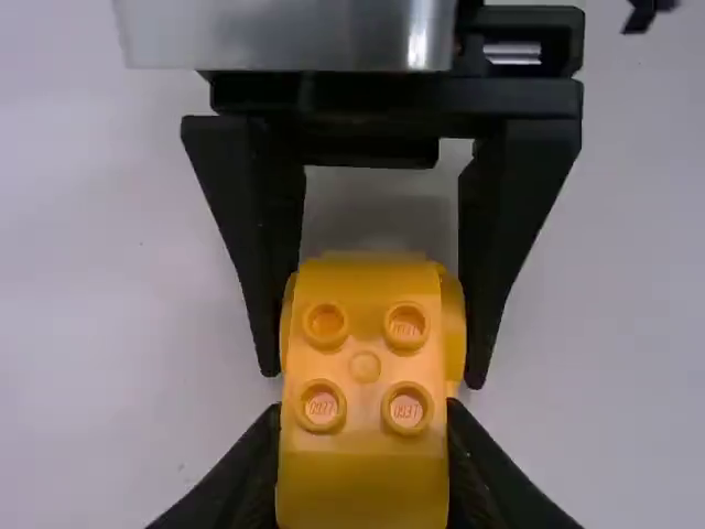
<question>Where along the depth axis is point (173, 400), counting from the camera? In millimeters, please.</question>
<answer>148 millimeters from the camera.</answer>
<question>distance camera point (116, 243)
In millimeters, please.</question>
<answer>Roughly 179 millimeters.</answer>
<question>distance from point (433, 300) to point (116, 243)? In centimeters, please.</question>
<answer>Estimated: 14.8 centimeters.</answer>
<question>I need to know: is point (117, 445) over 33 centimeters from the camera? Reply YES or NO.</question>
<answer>NO</answer>
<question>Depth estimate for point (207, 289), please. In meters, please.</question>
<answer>0.169 meters from the camera.</answer>
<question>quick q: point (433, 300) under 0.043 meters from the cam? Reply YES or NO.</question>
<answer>NO</answer>
